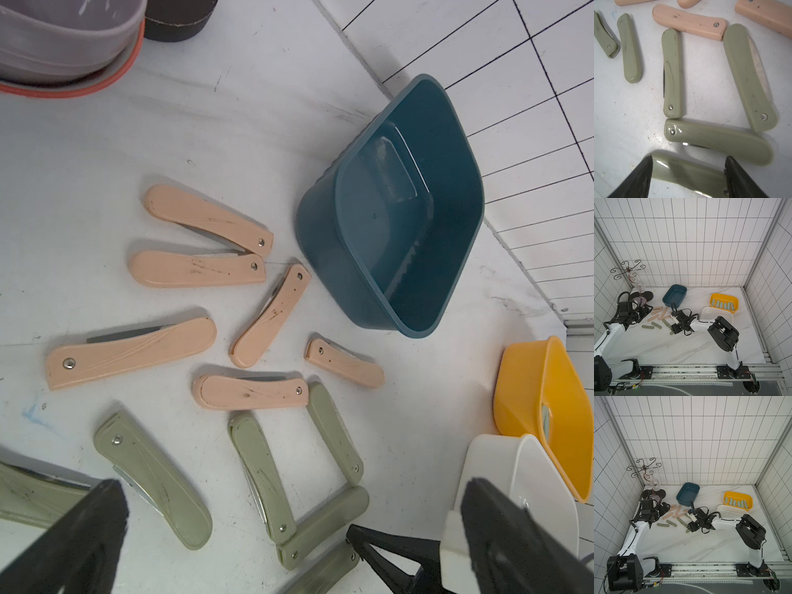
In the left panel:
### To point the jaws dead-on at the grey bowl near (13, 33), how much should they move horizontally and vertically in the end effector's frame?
100 mm to the left / 111 mm up.

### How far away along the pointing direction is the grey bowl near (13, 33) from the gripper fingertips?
93 mm.

